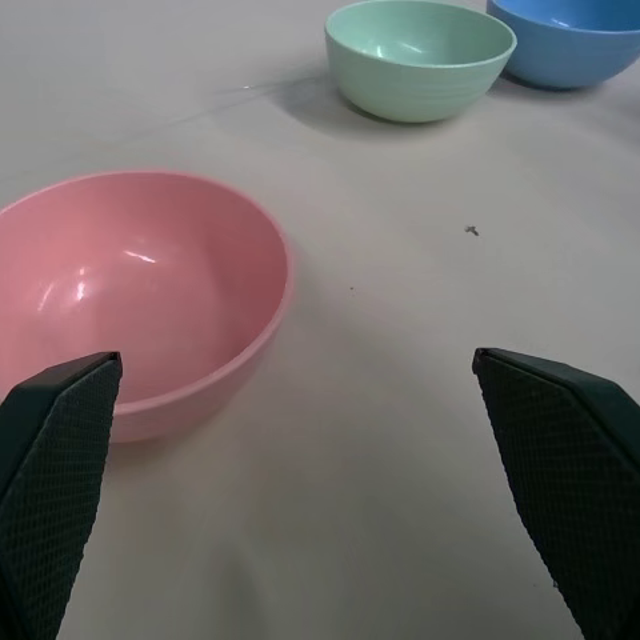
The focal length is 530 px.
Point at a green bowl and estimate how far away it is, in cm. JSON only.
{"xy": [454, 47], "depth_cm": 39.6}
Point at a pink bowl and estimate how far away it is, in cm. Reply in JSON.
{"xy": [163, 270], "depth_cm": 26.3}
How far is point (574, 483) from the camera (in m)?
0.072
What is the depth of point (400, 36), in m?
0.416
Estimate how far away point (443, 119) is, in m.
0.375
